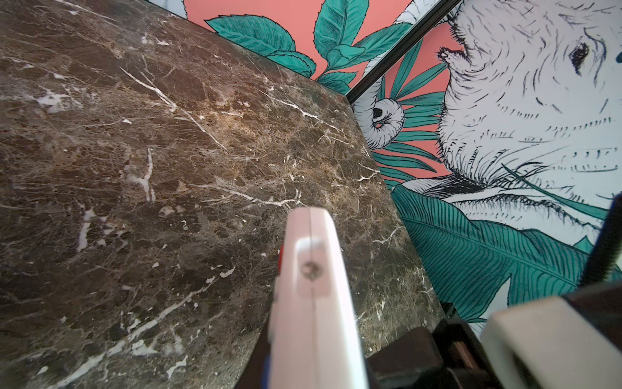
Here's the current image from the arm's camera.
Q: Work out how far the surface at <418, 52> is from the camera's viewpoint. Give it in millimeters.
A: It's 697 mm away.
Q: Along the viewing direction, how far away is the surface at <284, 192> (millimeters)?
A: Roughly 403 mm from the viewpoint.
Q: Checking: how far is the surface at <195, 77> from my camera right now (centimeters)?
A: I'd say 38.4 cm.
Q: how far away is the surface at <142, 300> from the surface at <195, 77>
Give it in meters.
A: Close to 0.333 m.
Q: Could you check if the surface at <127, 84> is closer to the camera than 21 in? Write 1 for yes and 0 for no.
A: 1
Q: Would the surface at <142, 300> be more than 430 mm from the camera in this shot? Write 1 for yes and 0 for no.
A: 0
